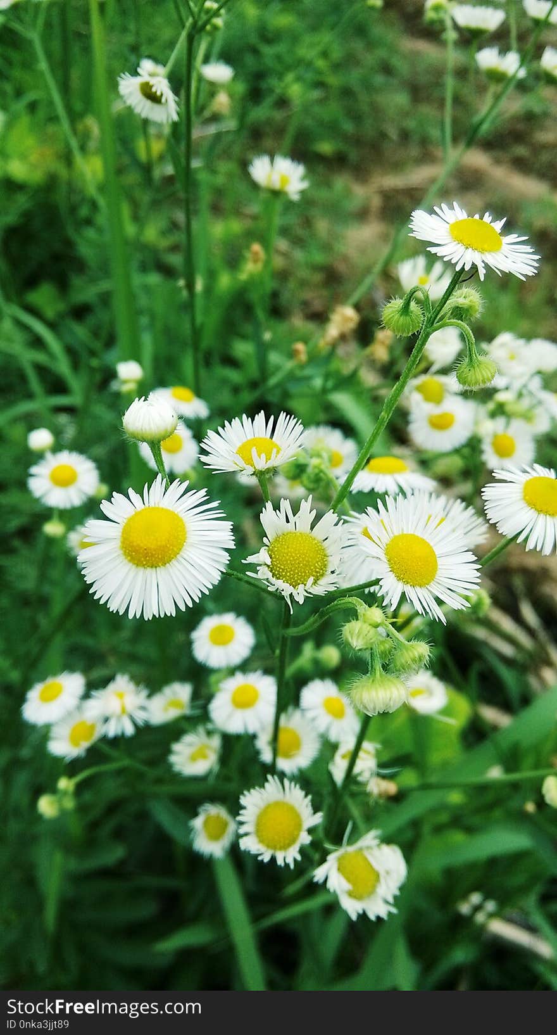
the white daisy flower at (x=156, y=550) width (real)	1.9 cm
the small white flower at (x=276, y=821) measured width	1.2 cm
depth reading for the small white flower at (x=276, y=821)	15.3 cm
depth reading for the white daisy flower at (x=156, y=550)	12.8 cm
